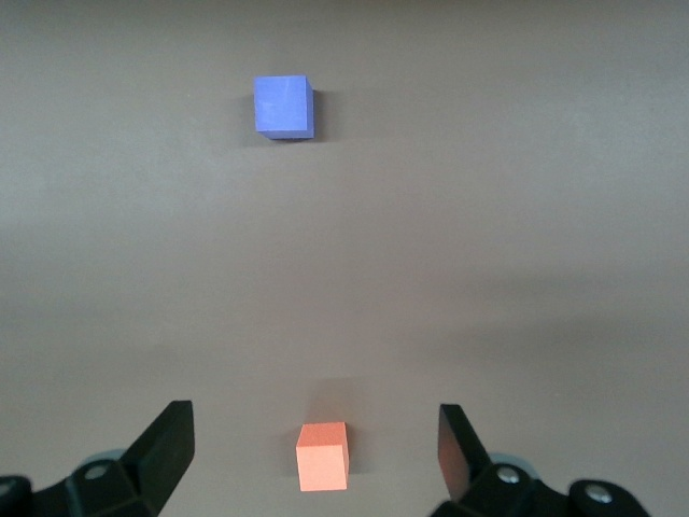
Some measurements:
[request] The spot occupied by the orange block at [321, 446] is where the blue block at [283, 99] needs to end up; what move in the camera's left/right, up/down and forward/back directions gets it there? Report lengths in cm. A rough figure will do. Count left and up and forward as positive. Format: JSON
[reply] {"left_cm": -4, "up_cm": -42, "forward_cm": 6}
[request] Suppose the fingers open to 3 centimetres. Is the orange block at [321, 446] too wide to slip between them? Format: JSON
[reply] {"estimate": true}
